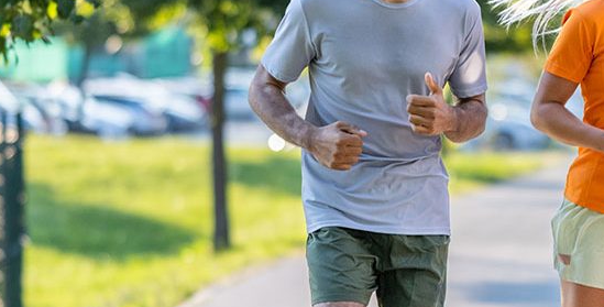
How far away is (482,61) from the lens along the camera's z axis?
5.30 metres

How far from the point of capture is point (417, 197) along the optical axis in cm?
523

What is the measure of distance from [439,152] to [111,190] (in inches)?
997

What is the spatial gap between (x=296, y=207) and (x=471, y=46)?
2222 centimetres

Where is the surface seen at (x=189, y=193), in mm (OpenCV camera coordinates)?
(-1930, 681, 30208)

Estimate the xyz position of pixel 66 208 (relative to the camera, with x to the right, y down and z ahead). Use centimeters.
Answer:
(-374, 87, 2789)

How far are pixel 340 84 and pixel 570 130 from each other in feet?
2.28

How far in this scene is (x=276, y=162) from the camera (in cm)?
3597

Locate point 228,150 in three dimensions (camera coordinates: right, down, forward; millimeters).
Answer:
(-1684, -75, 40135)

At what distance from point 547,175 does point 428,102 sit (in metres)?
30.2

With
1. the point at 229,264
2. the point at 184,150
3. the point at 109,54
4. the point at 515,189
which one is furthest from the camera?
the point at 109,54

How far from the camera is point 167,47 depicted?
238ft

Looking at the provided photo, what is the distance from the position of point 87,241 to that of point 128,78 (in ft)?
146

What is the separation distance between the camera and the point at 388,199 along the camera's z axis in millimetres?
5201

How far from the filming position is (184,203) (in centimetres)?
2871

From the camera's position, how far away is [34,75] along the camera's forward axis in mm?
54433

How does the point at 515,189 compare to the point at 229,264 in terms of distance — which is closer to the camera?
the point at 229,264

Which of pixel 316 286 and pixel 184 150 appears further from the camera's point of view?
pixel 184 150

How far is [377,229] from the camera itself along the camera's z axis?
5.18 metres

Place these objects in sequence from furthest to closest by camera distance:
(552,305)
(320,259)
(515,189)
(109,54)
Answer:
(109,54) → (515,189) → (552,305) → (320,259)

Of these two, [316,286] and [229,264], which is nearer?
[316,286]

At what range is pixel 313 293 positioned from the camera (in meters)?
5.30

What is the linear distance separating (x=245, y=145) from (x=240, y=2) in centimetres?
2513
